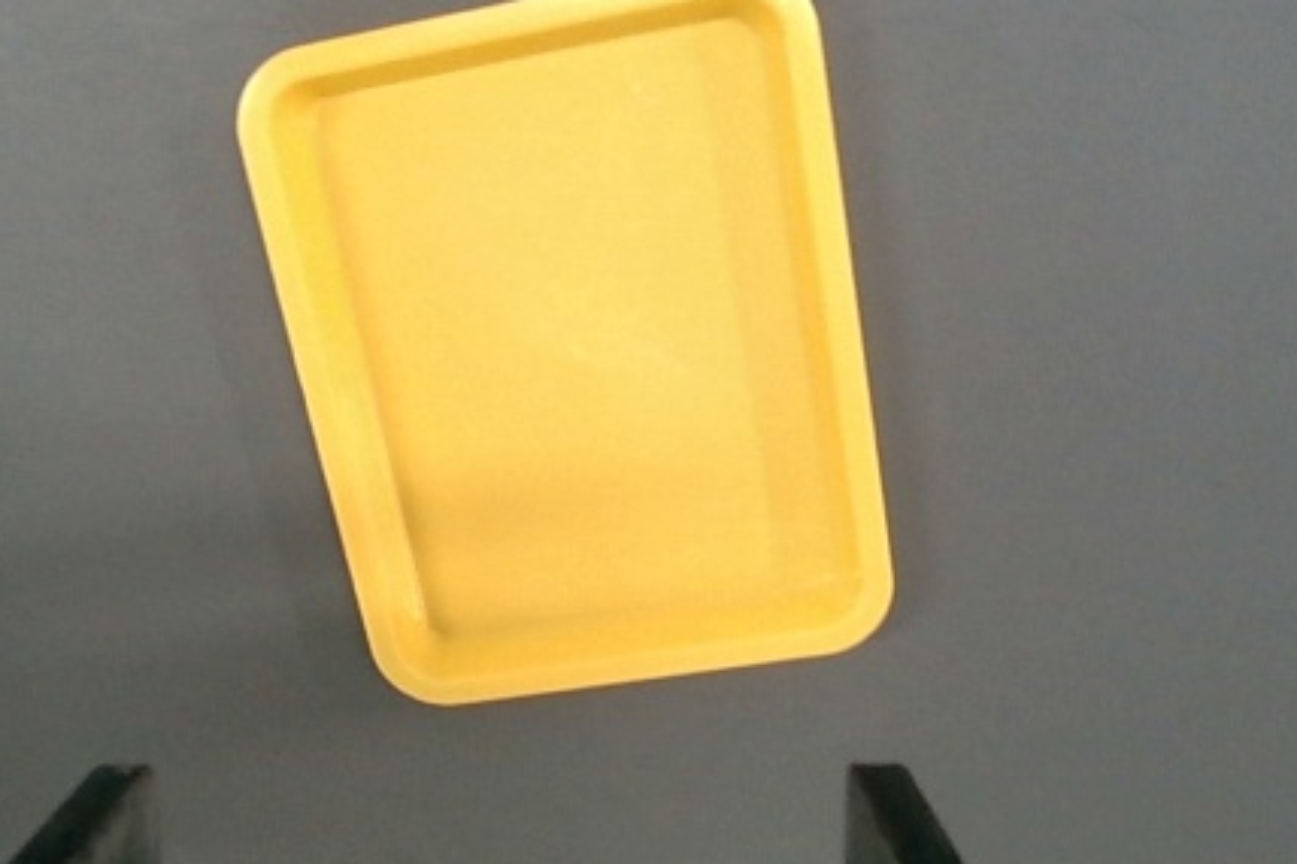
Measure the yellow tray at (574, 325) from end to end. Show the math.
Real span ≈ 33.4 cm
Opposite edges: (513, 5), (643, 681)
Apparent span = √((643 - 513)² + (681 - 5)²) = 688 px
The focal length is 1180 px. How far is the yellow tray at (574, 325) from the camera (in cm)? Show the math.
Depth = focal length × real span / apparent span = 1180 × 33.4 / 688 = 57.3 cm
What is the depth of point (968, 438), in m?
0.58
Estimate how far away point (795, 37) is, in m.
0.51
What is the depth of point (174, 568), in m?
0.63
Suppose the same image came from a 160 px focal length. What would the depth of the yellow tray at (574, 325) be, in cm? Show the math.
Depth = focal length × real span / apparent span = 160 × 33.4 / 688 = 7.8 cm
